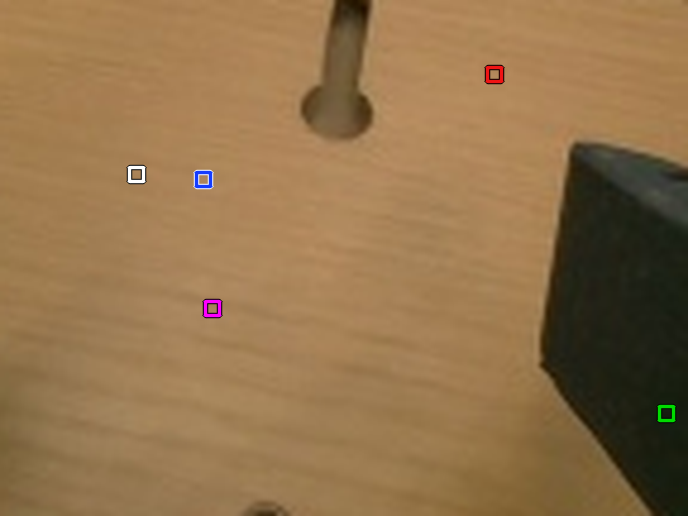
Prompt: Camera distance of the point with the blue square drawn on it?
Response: Around 5.3 in

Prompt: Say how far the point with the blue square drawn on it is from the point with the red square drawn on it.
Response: Around 1.8 in

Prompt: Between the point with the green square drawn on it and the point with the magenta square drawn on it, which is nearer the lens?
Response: The point with the green square drawn on it

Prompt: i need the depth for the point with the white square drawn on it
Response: Around 5.2 in

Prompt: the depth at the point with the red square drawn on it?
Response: Around 5.9 in

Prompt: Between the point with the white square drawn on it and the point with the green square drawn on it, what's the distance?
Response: Around 2.8 in

